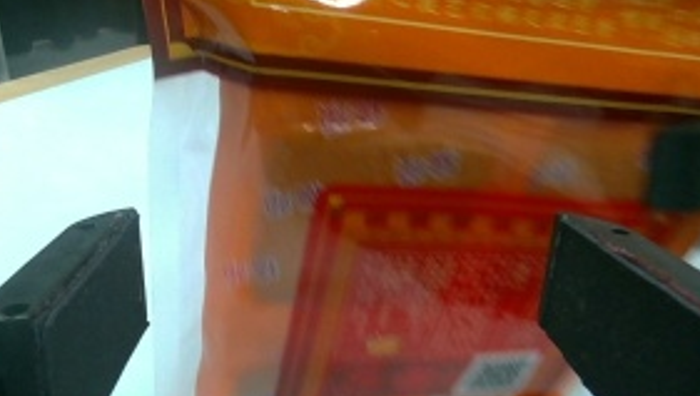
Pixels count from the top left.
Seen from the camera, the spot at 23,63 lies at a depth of 167.4cm.
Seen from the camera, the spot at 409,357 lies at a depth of 16.9cm.
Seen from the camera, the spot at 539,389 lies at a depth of 19.8cm.
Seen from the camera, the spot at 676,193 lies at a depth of 14.6cm.
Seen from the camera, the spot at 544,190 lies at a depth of 14.3cm.
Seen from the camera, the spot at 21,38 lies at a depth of 163.7cm.
